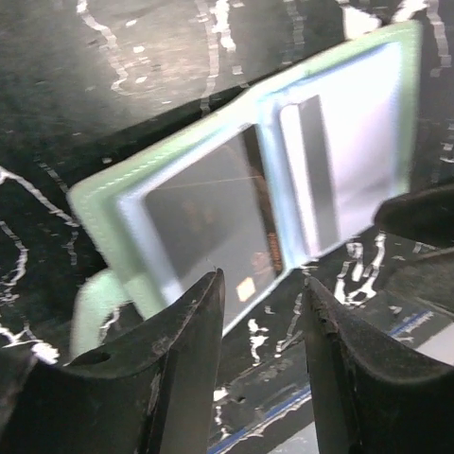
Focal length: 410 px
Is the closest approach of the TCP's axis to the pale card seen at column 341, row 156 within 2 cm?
no
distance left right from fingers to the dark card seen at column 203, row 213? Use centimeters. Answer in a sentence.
The horizontal offset in the image from the tool tip to the dark card seen at column 203, row 213 is 2.1 cm to the left.
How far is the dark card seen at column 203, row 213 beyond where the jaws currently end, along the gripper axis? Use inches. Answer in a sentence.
Projected onto the approach axis, the distance from the fingertips to the dark card seen at column 203, row 213 comes to 0.8 in.
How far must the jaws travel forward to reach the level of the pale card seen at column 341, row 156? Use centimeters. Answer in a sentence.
The remaining forward travel before the fingers are even with the pale card seen at column 341, row 156 is 6.2 cm.
